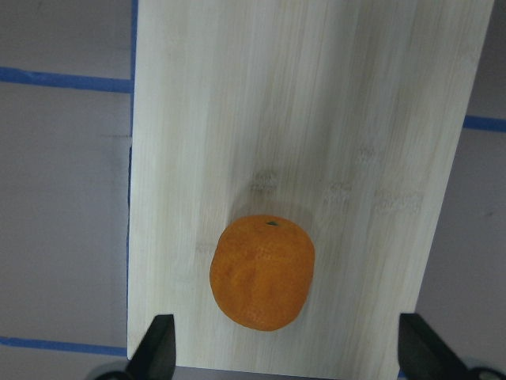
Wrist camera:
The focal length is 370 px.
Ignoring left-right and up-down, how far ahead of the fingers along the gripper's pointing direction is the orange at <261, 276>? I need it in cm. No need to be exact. 7 centimeters
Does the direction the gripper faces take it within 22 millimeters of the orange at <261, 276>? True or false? true
